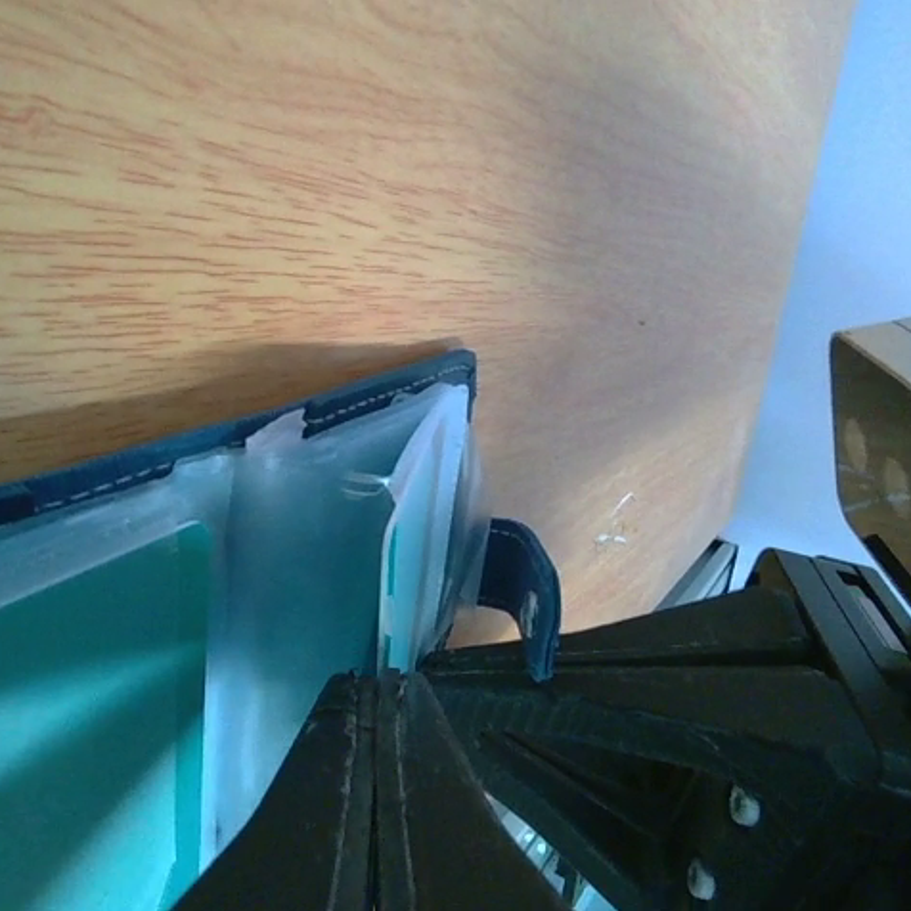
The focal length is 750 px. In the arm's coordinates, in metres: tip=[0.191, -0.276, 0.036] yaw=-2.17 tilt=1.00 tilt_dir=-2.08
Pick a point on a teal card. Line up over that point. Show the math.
Teal card: pixel (71, 705)
Spot straight below the gripper: (275, 668)
Offset right in the picture ≈ -0.028 m
Offset up in the picture ≈ 0.010 m (measured in the arm's xy plane; from this camera angle, the point appears below the landing spot)
Picture right, in the arm's axes = (cos(yaw), sin(yaw)) = (cos(-2.17), sin(-2.17)) = (-0.564, -0.826)
Picture up, in the arm's axes = (-sin(yaw), cos(yaw)) = (0.826, -0.564)
Move = offset right * picture right + offset up * picture up = -0.028 * (-0.564, -0.826) + 0.010 * (0.826, -0.564) = (0.024, 0.017) m
Target = tip + move = (0.191, -0.276) + (0.024, 0.017) = (0.215, -0.259) m
Length of the move = sqrt(0.024^2 + 0.017^2) = 0.029 m
Lined up before moving (within 0.02 m)? 0.029 >= 0.02, so no
